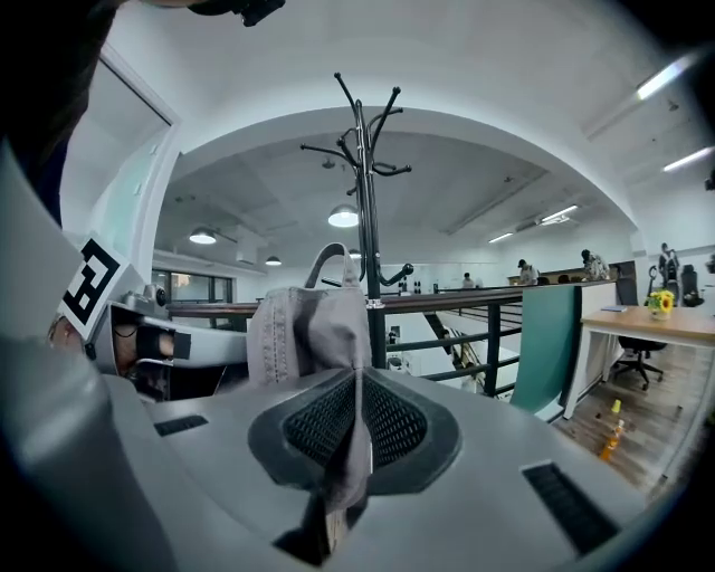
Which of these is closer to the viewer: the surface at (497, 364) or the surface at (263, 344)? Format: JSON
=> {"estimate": "surface at (263, 344)"}
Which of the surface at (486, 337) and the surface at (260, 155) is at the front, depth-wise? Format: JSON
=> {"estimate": "surface at (486, 337)"}
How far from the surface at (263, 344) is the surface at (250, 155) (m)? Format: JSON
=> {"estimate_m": 3.228}
